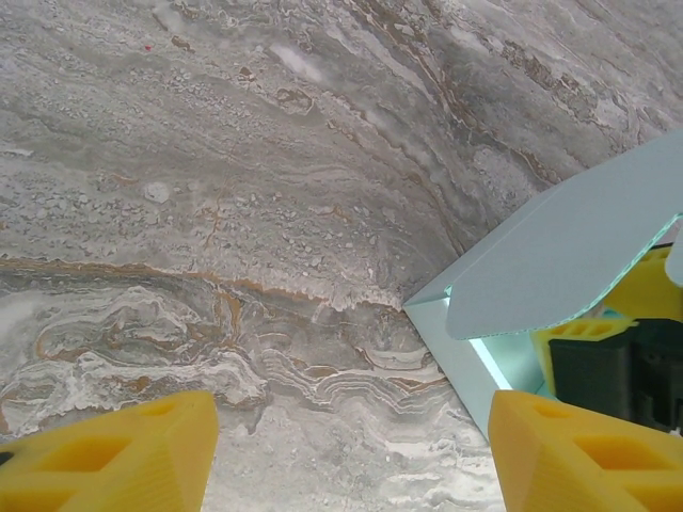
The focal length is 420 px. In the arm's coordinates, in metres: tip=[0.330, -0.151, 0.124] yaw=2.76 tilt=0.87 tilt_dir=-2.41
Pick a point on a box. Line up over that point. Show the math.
Box: at (551, 261)
Going straight down, the gripper lands at: (239, 401)
Error right in the image ≈ 0.081 m
Error up in the image ≈ 0.048 m
Image right, in the arm's axes = (cos(yaw), sin(yaw)) = (cos(2.76), sin(2.76)) = (-0.928, 0.372)
Image up, in the arm's axes = (-sin(yaw), cos(yaw)) = (-0.372, -0.928)
Move = error right × image right + error up × image up = 0.081 × (-0.928, 0.372) + 0.048 × (-0.372, -0.928) = (-0.093, -0.014) m
Goal = tip + move = (0.330, -0.151) + (-0.093, -0.014) = (0.237, -0.165) m
Length of the move = √((-0.093)² + (-0.014)²) = 0.094 m
Already lined up (within 0.02 m)? 0.094 ≥ 0.02, so no
